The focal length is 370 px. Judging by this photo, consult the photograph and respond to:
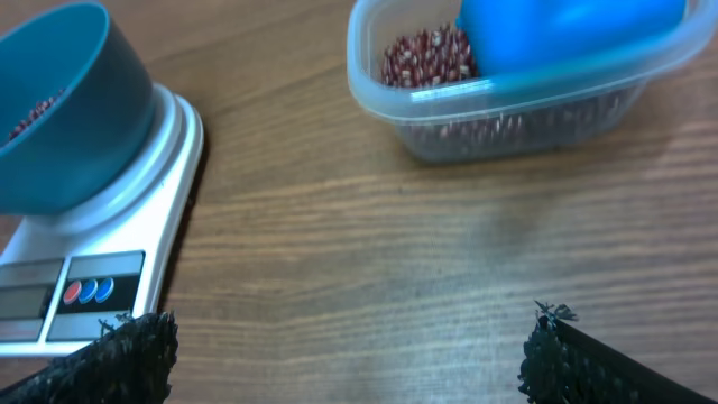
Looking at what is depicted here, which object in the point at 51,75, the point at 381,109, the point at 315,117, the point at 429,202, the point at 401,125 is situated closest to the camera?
the point at 381,109

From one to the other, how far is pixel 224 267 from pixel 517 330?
17.5 centimetres

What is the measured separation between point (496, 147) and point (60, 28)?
340mm

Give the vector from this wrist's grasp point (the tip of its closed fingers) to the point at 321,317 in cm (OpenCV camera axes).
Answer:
(-1.9, 2.9, 10.5)

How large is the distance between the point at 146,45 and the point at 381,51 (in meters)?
0.36

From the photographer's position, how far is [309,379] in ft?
0.61

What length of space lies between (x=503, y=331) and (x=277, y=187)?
16.8 centimetres

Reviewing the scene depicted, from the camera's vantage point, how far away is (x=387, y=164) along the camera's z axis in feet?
0.78

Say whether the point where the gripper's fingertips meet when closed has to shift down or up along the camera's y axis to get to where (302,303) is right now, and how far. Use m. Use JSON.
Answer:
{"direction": "down", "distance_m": 0.024}

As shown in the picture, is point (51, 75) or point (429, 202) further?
point (51, 75)

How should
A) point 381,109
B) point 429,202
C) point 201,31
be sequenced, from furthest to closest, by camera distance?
point 201,31 → point 429,202 → point 381,109

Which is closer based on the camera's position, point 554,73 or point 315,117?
point 554,73

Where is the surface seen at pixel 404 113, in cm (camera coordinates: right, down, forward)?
(2.2, -4.0, 16.8)

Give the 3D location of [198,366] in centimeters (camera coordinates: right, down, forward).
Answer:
(-9.1, 9.5, 20.7)

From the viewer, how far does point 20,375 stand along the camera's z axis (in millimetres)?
241

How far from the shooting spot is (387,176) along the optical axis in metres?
0.23

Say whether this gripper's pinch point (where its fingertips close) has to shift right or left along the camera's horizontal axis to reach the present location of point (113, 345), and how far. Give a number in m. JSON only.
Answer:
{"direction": "left", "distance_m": 0.048}

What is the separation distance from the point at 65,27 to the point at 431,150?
0.30 m

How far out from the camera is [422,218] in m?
0.21

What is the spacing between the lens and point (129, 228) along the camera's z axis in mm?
250

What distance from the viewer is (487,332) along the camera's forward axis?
171 millimetres

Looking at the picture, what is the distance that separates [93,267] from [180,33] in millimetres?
309

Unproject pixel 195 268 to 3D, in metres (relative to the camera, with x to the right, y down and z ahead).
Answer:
(-0.108, 0.046, 0.244)

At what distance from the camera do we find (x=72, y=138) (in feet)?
0.69

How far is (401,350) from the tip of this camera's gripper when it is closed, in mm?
96

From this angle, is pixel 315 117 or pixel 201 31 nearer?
pixel 315 117

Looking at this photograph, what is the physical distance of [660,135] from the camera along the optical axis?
0.634 feet
